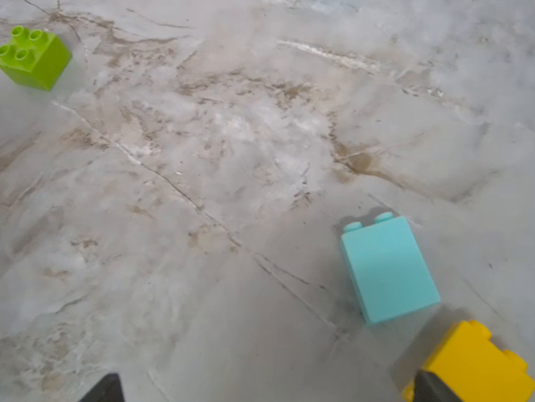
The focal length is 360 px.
<question>To push the light blue brick near 388,269 toward the gripper, which side of it should your hand go on, right or left, as seen from the camera? Format: JSON</question>
<answer>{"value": "right"}</answer>
<question>If you numbered the light blue brick near 388,269 and the yellow brick near 480,380 from left to right, which would get number 1: the light blue brick near 388,269 or the yellow brick near 480,380? Format: JSON</question>
<answer>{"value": "the light blue brick"}</answer>
